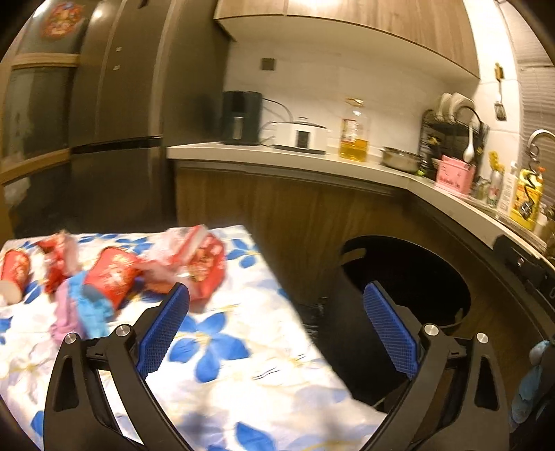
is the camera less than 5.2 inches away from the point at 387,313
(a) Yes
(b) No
(a)
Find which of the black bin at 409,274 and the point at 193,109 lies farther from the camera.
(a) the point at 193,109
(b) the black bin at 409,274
(a)
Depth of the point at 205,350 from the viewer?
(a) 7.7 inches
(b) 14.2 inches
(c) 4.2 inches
(a)
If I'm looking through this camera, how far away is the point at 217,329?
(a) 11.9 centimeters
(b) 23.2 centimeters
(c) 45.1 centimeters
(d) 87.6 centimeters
(b)
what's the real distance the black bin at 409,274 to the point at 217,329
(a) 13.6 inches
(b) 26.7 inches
(a)
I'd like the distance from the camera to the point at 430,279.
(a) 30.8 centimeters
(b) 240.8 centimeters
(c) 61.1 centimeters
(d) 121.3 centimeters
(a)
